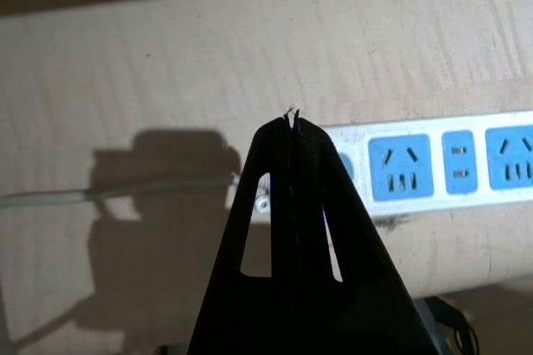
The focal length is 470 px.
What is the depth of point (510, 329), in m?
1.056
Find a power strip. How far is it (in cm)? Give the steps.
Position in the image: (429, 164)
Edges: (447, 118), (454, 208)
Span in the image = sqrt((454 - 447)^2 + (208 - 118)^2) = 90 px
Real span: about 5.7 cm
Distance from the camera = focal length * real span / span in the image = 470 * 5.7 / 90 = 29.8 cm
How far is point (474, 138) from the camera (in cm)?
30.1
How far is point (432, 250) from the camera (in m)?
0.301
